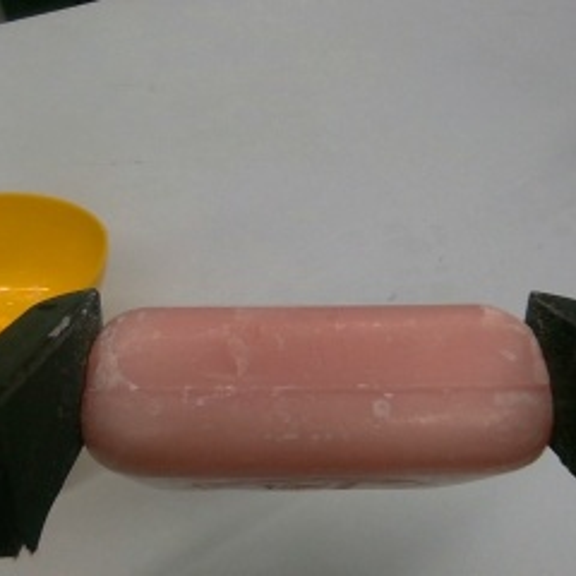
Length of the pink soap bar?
7.1 centimetres
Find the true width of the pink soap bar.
2.8 centimetres
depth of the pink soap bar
7.8 centimetres
